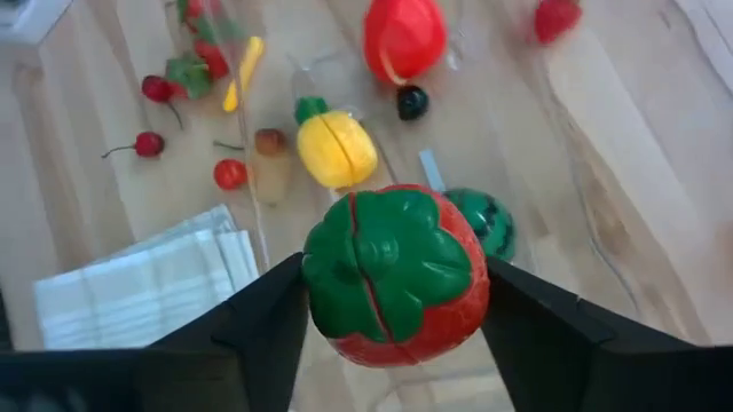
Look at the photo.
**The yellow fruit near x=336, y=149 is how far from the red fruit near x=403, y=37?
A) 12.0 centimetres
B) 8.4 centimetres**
B) 8.4 centimetres

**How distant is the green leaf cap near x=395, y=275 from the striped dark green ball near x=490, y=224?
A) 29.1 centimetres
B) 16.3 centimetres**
B) 16.3 centimetres

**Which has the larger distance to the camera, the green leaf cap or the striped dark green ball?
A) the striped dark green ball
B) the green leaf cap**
A) the striped dark green ball

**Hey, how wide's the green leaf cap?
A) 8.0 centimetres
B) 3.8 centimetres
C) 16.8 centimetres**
B) 3.8 centimetres

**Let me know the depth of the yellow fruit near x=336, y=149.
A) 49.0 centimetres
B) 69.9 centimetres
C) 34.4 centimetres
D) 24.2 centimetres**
D) 24.2 centimetres

